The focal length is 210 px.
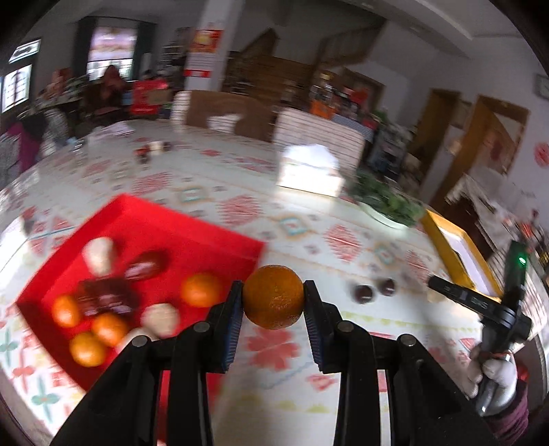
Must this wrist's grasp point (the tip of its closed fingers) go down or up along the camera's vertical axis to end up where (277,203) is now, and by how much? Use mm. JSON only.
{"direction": "up", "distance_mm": 86}

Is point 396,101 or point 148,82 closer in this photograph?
point 148,82

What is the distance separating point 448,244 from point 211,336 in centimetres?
55.4

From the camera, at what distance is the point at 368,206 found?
44.7cm

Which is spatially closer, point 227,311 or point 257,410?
point 227,311

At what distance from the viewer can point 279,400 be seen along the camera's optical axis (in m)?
0.145

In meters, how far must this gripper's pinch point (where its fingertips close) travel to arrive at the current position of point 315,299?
0.038

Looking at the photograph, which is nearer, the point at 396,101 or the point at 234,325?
the point at 234,325

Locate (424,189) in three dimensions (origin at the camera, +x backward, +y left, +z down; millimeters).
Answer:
(-2566, -2290, -630)

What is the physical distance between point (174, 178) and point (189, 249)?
0.197 metres

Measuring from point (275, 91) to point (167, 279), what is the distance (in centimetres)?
385.0

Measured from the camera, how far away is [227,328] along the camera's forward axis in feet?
0.255

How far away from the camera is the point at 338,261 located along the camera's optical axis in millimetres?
309

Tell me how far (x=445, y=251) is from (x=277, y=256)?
437mm

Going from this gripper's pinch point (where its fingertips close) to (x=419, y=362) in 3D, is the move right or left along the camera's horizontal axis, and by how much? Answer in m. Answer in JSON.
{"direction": "right", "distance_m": 0.053}

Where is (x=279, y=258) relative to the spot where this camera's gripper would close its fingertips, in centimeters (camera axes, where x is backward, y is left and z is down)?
(-15.5, -0.8, 0.3)

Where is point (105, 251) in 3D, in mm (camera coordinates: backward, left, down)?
(-177, 185, 22)

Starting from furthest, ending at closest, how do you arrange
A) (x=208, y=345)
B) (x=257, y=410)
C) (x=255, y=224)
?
1. (x=255, y=224)
2. (x=257, y=410)
3. (x=208, y=345)

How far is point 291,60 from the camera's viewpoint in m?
3.284

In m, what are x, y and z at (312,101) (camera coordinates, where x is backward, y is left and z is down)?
(-2.285, -0.491, -1.656)

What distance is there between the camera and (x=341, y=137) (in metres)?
0.872

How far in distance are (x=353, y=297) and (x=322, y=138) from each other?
2.641 ft

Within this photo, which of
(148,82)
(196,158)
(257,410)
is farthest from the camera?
(148,82)

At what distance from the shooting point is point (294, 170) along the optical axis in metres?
0.419

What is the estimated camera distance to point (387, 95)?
11.225 feet

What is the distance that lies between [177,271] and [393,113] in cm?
514.6

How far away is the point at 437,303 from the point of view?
28.4cm
